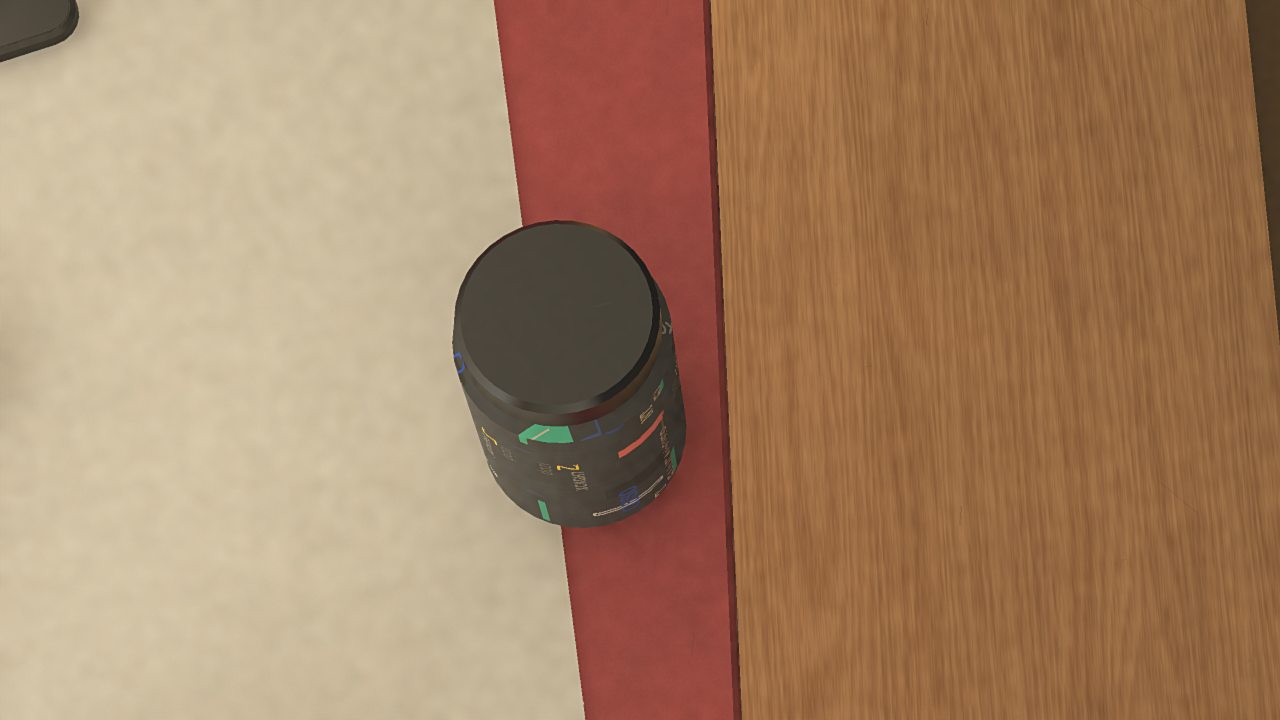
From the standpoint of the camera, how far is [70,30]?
1120 mm

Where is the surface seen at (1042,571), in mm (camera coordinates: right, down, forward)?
(206, 108, 1754)

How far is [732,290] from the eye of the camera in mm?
1816

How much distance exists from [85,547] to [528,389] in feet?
0.61

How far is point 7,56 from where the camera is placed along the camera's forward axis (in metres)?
1.12

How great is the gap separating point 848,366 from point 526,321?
0.85 m

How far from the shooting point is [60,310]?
1.09 meters

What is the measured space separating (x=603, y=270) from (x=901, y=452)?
82.9 cm

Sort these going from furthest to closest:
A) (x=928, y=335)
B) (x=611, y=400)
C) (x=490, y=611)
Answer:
1. (x=928, y=335)
2. (x=490, y=611)
3. (x=611, y=400)

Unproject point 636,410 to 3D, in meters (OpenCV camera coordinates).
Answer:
(-0.001, 0.014, 0.974)

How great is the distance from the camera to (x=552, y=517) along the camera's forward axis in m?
1.05

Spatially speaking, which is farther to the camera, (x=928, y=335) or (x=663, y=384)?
(x=928, y=335)

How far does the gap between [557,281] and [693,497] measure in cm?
12.0

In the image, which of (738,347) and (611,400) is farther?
(738,347)

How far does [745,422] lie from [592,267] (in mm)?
828

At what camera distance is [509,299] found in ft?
3.17

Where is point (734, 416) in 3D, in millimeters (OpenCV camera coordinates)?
(49, 29, 1792)

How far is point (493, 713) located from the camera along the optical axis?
104.0 centimetres

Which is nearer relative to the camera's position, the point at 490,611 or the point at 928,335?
the point at 490,611

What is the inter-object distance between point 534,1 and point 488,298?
0.18 m

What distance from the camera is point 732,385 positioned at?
70.78 inches

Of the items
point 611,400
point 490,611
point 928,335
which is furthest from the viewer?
point 928,335

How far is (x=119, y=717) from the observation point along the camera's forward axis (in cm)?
104.7
